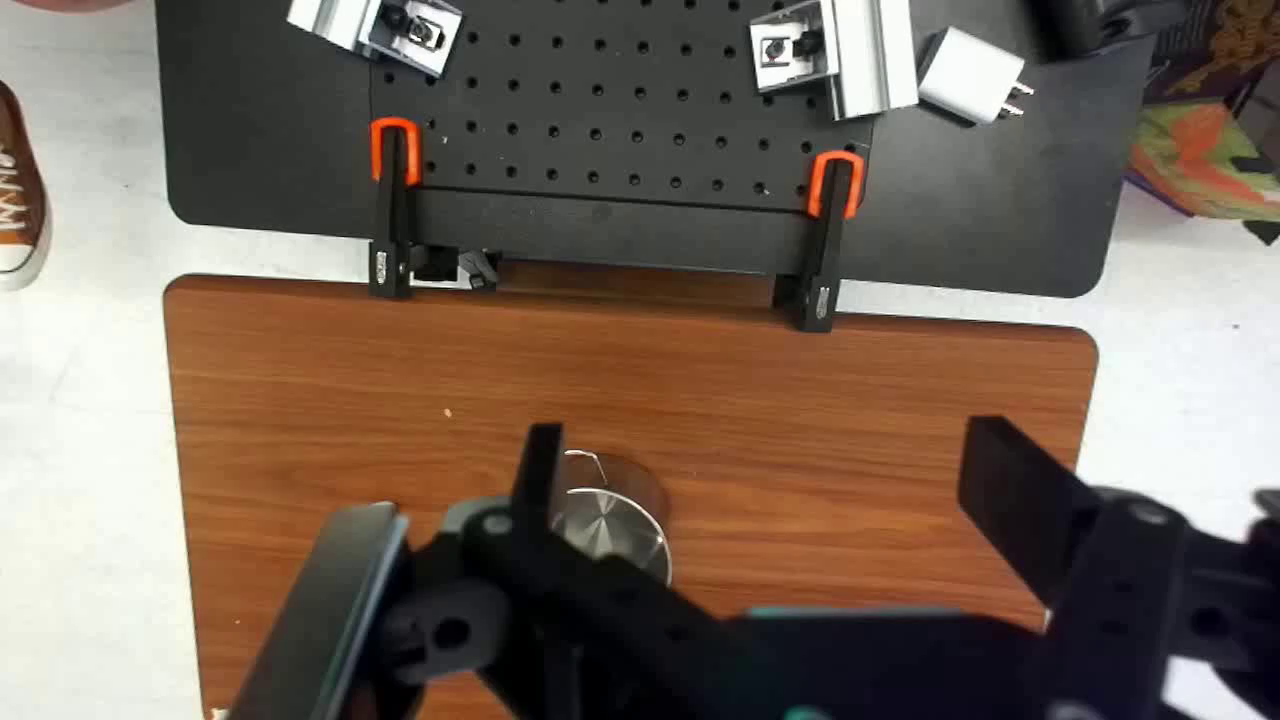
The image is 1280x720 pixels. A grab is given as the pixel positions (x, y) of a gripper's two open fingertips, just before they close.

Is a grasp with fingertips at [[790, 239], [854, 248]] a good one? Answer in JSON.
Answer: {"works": true}

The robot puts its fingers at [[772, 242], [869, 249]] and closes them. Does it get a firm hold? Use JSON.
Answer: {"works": true}

